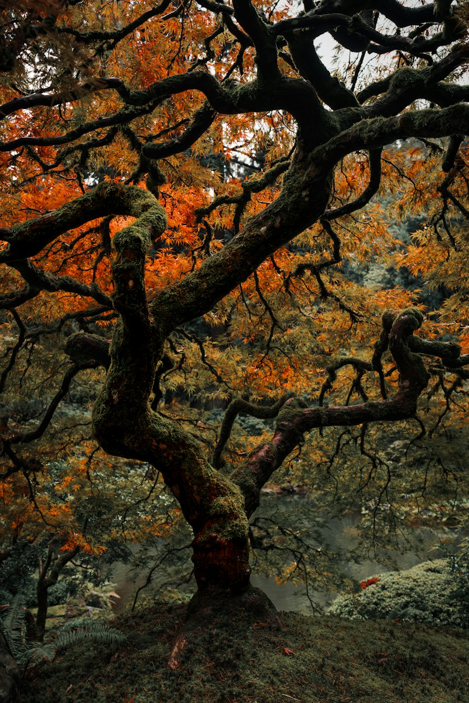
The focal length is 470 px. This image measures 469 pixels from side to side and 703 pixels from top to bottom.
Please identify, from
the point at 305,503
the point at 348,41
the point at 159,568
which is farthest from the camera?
the point at 305,503

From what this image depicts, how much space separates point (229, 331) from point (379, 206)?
138 inches

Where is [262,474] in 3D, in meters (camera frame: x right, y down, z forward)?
(0.23, 1.04, 3.98)

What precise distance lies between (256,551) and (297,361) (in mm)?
3224

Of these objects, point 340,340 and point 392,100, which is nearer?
point 392,100

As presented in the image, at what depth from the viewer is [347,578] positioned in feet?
24.0

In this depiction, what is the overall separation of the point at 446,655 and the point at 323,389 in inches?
96.2

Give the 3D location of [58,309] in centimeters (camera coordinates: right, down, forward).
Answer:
(-208, -50, 546)

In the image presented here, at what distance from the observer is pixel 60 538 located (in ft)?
19.1

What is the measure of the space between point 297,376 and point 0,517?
391 cm

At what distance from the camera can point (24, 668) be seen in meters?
3.09

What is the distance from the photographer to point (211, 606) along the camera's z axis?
316 centimetres

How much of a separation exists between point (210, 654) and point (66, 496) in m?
4.82

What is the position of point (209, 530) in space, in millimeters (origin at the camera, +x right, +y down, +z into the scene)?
(-167, 1201, 3133)

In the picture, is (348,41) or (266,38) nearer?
(266,38)

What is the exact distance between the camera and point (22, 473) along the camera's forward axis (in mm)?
5203

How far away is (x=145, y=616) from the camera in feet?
12.4

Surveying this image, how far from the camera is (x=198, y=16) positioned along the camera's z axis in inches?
168

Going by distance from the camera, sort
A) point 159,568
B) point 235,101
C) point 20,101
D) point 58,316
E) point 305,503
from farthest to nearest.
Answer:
1. point 305,503
2. point 159,568
3. point 58,316
4. point 235,101
5. point 20,101

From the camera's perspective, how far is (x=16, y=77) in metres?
1.49

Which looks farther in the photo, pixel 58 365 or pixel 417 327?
pixel 58 365

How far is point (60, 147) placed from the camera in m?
5.20

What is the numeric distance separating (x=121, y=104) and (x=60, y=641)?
15.1 ft
